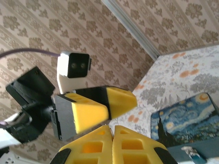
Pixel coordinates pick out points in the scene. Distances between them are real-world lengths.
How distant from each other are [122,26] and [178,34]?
13.07 inches

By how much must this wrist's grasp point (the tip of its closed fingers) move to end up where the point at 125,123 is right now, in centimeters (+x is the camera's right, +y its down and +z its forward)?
(7.1, 16.0, 54.2)

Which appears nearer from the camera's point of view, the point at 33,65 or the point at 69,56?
the point at 69,56

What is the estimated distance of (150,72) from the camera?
0.793m

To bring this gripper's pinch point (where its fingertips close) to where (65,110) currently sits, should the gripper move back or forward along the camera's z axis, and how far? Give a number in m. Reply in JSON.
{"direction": "forward", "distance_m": 0.066}

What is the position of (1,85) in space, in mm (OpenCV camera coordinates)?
(-519, 17, 629)

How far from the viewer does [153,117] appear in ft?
1.371

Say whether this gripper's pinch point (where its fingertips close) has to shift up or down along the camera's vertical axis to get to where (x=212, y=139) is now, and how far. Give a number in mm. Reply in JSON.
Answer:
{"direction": "down", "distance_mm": 78}

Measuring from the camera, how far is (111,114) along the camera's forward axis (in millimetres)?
199

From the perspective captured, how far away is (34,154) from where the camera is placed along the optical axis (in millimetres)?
687

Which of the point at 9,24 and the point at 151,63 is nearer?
the point at 9,24

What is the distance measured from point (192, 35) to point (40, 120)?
0.702m

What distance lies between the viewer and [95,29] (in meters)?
0.775

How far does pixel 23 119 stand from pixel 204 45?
739 mm

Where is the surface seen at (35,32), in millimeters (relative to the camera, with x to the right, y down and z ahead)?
(-375, -249, 669)

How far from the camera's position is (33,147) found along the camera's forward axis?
2.242 ft

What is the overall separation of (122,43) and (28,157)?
81.3 cm

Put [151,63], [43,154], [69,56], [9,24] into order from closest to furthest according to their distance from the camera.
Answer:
[69,56] < [9,24] < [43,154] < [151,63]

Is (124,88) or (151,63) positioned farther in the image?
(151,63)

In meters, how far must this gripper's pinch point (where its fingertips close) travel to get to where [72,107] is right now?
0.067

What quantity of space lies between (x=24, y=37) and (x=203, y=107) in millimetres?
782

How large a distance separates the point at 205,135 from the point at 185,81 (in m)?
0.297

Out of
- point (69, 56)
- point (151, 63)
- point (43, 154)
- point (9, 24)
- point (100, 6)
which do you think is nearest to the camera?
point (69, 56)

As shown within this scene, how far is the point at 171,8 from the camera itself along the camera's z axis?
59.0 cm

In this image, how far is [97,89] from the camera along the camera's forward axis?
8.63 inches

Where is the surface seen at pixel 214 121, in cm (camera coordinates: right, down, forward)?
(22.0, 8.5, 28.0)

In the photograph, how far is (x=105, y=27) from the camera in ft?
2.608
